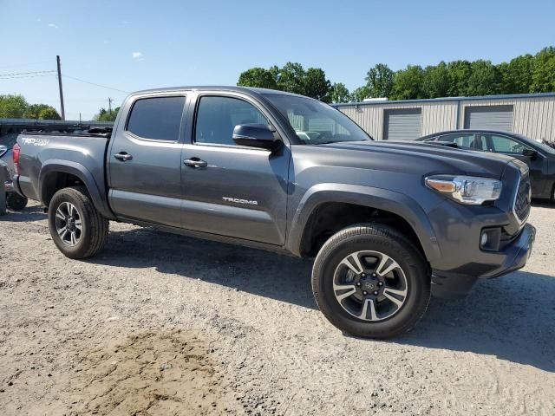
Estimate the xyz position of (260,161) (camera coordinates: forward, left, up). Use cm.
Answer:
(390, 14, 39)

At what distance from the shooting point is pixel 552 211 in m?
8.93

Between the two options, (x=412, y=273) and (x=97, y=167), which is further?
(x=97, y=167)

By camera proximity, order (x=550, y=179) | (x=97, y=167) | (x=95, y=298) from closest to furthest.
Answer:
1. (x=95, y=298)
2. (x=97, y=167)
3. (x=550, y=179)

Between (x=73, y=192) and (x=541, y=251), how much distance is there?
18.9 ft

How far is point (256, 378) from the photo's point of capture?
2920 millimetres

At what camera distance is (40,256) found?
559 centimetres

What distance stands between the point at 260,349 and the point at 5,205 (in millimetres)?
7273

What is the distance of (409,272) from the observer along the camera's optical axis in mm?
3311

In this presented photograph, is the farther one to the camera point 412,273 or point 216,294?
point 216,294

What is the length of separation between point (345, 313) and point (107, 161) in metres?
3.03

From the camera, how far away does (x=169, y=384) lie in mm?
2844

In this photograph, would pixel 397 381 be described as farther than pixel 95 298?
No

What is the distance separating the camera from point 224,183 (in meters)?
4.08

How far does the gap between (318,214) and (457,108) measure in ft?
75.9

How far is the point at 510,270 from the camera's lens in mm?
3230

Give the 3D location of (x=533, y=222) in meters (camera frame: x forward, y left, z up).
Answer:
(7.63, -4.24, -0.24)

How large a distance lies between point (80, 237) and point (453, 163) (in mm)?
4096

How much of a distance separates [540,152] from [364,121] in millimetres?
18743

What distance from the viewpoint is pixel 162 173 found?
177 inches

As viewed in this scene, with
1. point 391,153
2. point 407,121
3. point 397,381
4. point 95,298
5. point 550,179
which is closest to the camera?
point 397,381

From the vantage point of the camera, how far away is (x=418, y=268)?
3307 millimetres

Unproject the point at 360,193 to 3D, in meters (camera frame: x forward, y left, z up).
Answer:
(3.40, -0.61, 0.11)
